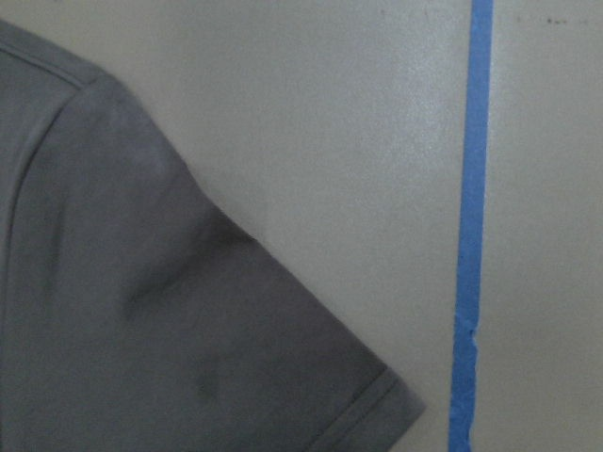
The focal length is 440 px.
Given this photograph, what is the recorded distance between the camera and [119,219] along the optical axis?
19.9 centimetres

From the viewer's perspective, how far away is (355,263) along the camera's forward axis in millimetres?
190

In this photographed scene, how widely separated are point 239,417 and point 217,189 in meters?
0.099

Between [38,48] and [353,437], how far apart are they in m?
0.237

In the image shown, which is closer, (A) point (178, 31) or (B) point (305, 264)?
(B) point (305, 264)

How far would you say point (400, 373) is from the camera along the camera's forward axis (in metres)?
0.181

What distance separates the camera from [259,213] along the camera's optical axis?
19.7 centimetres

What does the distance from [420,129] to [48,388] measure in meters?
0.200

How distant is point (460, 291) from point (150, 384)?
13.8 cm

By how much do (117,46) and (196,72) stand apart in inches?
1.72

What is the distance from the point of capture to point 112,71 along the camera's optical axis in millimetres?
215

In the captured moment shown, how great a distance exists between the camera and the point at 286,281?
0.190m

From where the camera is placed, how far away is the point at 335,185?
19.7 cm

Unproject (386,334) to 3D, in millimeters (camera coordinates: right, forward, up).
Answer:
(35, 184, -47)

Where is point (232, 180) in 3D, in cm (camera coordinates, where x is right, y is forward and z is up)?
(-3.2, 20.0, 2.0)

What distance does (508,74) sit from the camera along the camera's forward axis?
0.201 meters

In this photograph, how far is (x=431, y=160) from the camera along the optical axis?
19.7 cm

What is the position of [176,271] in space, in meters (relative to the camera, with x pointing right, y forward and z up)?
(-0.056, 0.193, -0.021)

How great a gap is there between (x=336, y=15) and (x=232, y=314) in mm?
151

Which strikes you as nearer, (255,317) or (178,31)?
(255,317)
